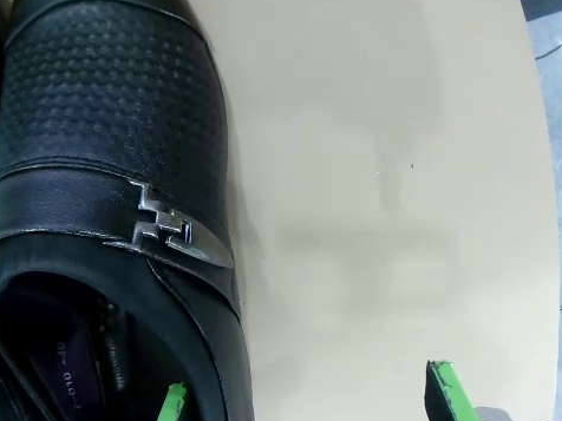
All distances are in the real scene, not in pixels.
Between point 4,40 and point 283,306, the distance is 19cm.
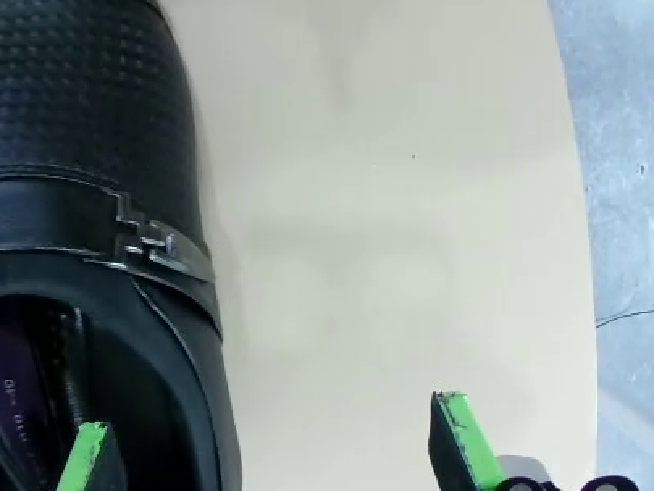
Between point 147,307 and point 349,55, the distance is 13cm.
